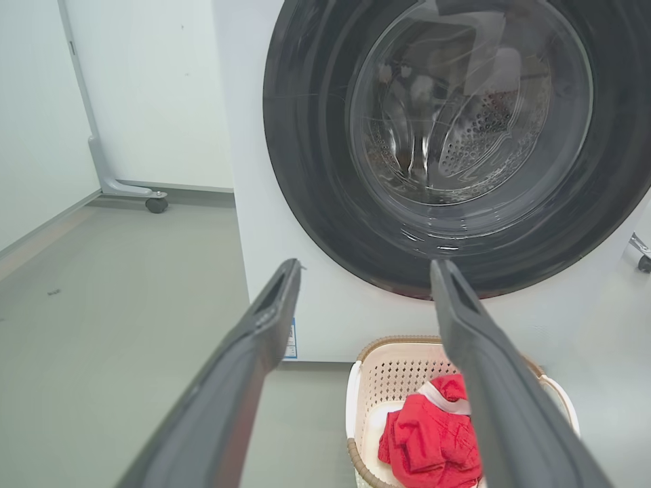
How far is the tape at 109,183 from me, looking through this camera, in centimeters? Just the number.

Not found.

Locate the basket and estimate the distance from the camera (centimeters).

397,369, 54.1 centimeters

